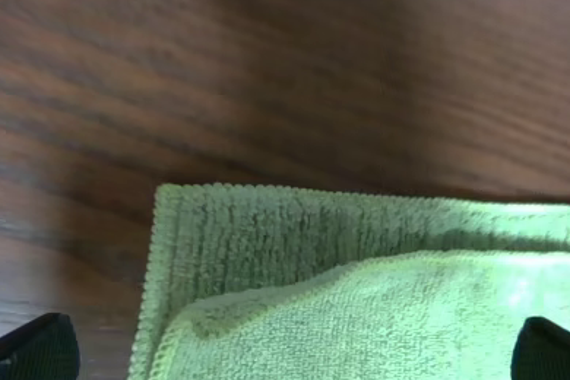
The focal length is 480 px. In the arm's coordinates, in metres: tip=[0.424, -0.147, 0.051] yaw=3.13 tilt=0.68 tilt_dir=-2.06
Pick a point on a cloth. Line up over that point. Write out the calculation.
Cloth: pixel (294, 344)
Where the gripper would land: (226, 304)
Gap right in the image ≈ 0.023 m
Gap up in the image ≈ -0.014 m
Image right, in the arm's axes = (cos(yaw), sin(yaw)) = (cos(3.13), sin(3.13)) = (-1.000, 0.012)
Image up, in the arm's axes = (-sin(yaw), cos(yaw)) = (-0.012, -1.000)
Move = gap right × image right + gap up × image up = 0.023 × (-1.000, 0.012) + (-0.014) × (-0.012, -1.000) = (-0.023, 0.014) m
New position = tip + move = (0.424, -0.147) + (-0.023, 0.014) = (0.401, -0.133) m
Length of the move = √((-0.023)² + 0.014²) = 0.027 m
Lined up before moving (within 0.02 m)? 0.027 ≥ 0.02, so no
